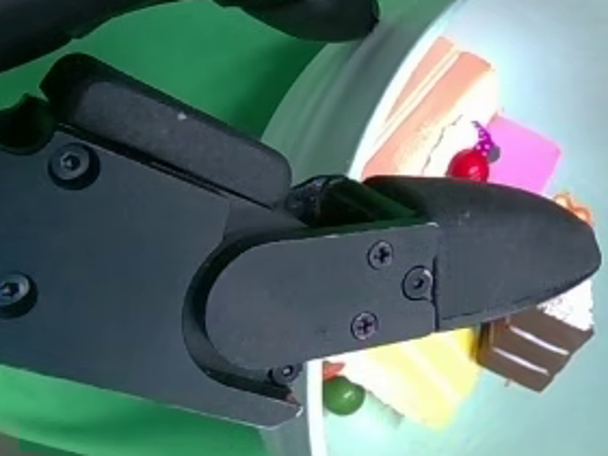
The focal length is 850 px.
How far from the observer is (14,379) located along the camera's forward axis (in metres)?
0.262

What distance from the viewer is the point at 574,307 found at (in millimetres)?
267

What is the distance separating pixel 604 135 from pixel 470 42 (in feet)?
0.254

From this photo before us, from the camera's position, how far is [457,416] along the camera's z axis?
0.276m

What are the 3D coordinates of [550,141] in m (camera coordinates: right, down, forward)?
(0.081, -0.028, 0.270)

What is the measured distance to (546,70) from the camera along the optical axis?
10.66 inches

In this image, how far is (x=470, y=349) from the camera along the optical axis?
0.275 meters

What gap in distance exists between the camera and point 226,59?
10.72 inches

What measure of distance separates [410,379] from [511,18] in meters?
0.112

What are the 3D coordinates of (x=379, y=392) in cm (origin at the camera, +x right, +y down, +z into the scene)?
(2.3, 4.7, 25.2)

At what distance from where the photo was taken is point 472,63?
0.245m

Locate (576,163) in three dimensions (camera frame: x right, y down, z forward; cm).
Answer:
(10.0, -2.3, 30.2)

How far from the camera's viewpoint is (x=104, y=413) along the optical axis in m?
0.275

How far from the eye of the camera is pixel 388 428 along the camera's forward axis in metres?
0.264
